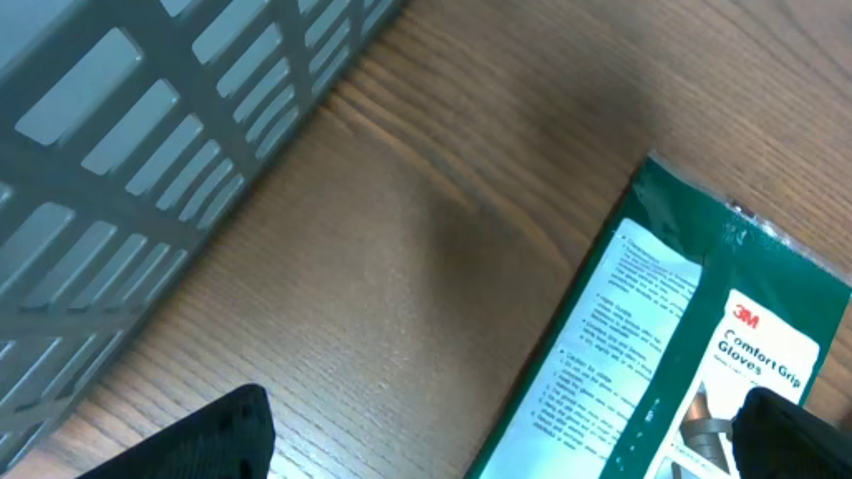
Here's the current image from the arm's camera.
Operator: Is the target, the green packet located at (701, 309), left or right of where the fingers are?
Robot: right
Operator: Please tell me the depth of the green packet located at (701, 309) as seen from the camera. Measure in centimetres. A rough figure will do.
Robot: 28
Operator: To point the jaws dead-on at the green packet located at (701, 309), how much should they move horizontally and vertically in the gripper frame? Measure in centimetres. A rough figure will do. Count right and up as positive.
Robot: (11, -9)
